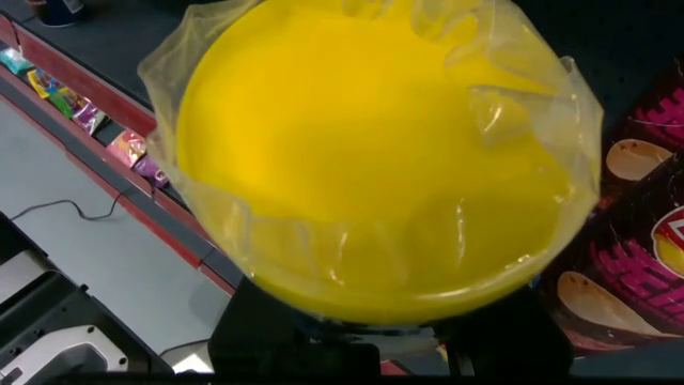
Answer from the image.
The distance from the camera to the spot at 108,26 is 50.3 cm.
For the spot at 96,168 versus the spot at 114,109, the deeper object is the spot at 96,168.
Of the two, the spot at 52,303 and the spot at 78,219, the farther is the spot at 78,219.
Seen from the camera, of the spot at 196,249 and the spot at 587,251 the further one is the spot at 196,249.
